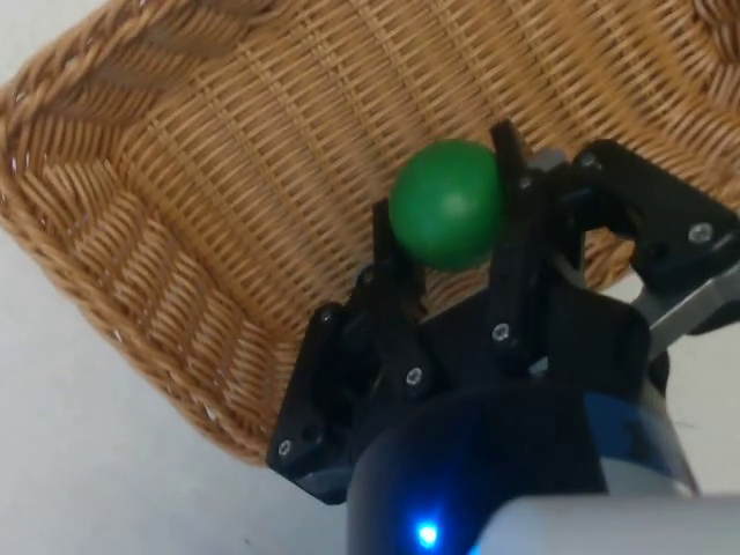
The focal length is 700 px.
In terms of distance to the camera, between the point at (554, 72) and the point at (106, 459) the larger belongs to the point at (106, 459).
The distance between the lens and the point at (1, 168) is 26.1 centimetres.
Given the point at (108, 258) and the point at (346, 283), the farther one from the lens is the point at (346, 283).
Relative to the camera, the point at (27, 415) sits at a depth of 37.8 centimetres.
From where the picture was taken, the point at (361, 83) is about 30.1 centimetres away.
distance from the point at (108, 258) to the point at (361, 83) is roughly 12.9 centimetres
